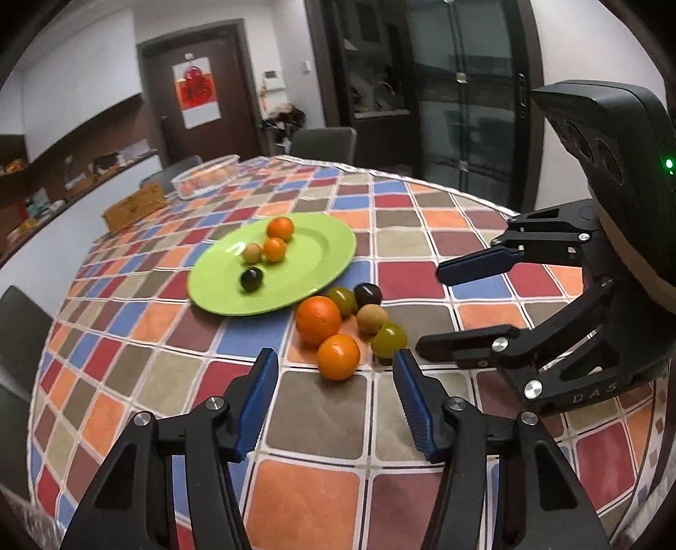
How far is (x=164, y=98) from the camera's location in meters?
1.408

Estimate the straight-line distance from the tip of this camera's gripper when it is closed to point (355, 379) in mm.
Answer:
70

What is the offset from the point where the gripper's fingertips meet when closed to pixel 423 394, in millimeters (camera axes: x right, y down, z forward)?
(32, 3, -47)

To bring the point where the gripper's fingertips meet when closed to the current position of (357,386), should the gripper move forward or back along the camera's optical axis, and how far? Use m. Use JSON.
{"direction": "forward", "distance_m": 0.053}

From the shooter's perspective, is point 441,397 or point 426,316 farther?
point 426,316

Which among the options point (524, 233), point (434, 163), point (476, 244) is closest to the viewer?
point (524, 233)

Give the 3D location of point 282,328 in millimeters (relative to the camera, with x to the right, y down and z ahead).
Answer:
(-50, 39, 240)

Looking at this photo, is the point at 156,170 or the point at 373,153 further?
the point at 373,153

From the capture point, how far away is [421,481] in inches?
4.76

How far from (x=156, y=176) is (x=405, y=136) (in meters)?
2.265

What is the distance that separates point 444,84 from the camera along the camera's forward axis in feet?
3.130

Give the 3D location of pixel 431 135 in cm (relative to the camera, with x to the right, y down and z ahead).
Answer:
(54.2, -86.2, 121.7)

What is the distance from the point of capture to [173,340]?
0.244m

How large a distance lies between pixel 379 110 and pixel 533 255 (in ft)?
10.038

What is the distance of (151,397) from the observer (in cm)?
18.8

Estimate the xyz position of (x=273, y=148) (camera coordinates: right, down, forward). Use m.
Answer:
(-0.561, -1.258, 2.062)

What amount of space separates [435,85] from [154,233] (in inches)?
56.55

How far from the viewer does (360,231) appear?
1.192ft

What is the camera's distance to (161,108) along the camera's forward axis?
4.742 ft

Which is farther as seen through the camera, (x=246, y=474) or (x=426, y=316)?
(x=426, y=316)

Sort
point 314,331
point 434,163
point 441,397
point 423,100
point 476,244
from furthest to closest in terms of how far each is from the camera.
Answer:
1. point 434,163
2. point 423,100
3. point 476,244
4. point 314,331
5. point 441,397

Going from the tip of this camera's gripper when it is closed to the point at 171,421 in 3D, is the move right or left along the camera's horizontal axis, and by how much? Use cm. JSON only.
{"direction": "left", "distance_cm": 5.5}

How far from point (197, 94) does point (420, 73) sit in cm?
184.9

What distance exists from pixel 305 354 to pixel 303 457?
0.088 metres

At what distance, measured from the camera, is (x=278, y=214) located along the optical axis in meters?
0.461

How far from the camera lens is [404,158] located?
2378 mm

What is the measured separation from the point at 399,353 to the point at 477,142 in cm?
137.7
